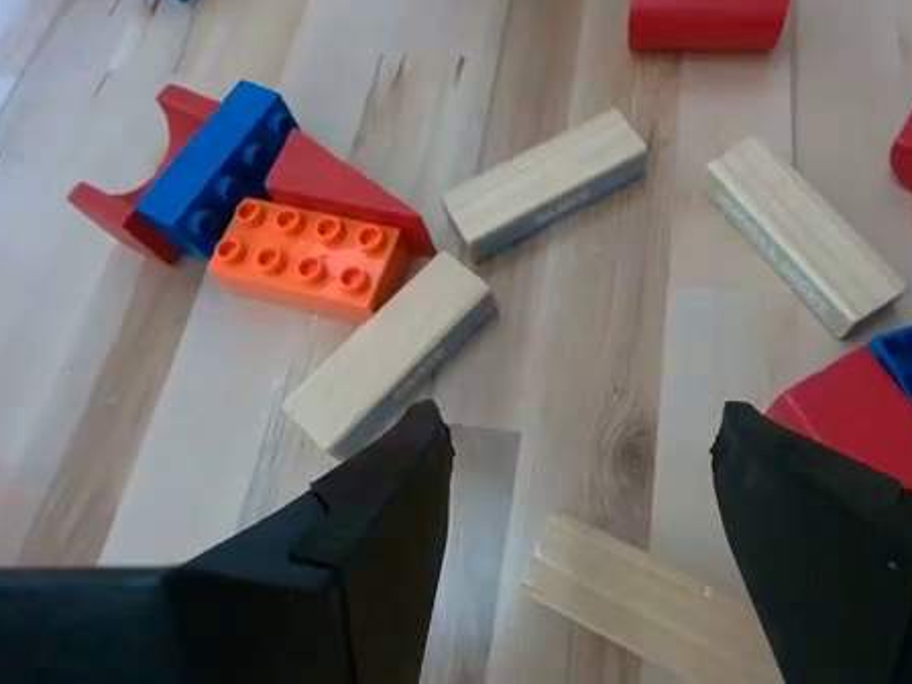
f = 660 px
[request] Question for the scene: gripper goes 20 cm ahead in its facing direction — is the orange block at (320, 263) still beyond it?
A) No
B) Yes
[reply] A)
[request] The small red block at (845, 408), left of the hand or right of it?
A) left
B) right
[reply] B)
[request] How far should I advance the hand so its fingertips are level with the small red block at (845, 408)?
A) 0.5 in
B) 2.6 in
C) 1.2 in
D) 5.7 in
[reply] B)
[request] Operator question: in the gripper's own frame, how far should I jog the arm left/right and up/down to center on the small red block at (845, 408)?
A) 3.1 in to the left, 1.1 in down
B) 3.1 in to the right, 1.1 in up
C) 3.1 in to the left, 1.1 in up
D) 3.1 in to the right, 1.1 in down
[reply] D)
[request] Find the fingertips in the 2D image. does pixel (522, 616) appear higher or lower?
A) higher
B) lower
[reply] B)
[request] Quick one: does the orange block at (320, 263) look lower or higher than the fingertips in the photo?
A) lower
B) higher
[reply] B)
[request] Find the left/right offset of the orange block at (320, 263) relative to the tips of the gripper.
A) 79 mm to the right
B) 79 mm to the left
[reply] B)
